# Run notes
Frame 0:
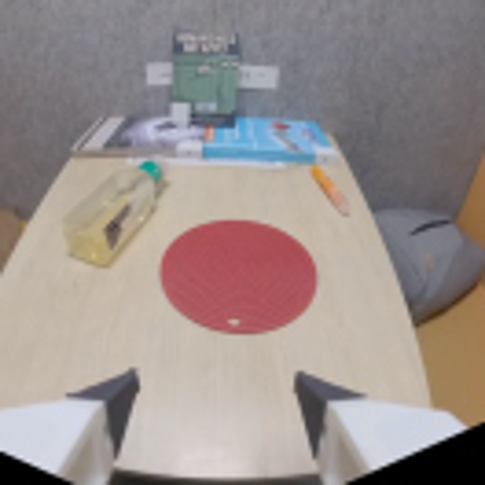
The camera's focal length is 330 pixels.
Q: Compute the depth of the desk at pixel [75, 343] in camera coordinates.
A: 26.4 centimeters
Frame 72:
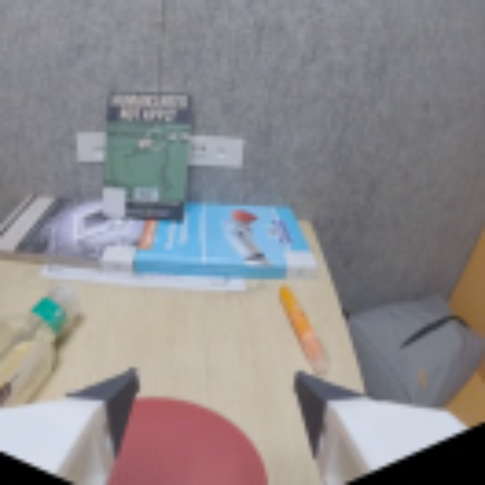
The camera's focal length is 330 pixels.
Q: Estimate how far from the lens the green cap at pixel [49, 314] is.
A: 27.4 centimeters
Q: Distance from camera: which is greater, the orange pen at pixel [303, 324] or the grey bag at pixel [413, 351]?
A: the grey bag
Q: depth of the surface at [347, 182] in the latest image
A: 59.2 centimeters
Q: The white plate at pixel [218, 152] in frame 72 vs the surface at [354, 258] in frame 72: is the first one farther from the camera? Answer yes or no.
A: no
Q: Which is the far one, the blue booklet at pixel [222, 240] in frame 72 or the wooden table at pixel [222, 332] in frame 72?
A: the blue booklet
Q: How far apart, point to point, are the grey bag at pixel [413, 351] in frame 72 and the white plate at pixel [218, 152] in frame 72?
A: 50.3 centimeters
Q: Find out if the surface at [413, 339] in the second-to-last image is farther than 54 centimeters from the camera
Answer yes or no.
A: no
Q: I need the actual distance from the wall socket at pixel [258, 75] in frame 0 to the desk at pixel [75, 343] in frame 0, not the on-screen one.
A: 63.1 centimeters
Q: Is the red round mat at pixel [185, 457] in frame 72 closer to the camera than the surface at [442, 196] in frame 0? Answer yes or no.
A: yes
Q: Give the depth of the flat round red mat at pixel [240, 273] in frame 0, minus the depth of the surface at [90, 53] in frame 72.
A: -6.7 centimeters
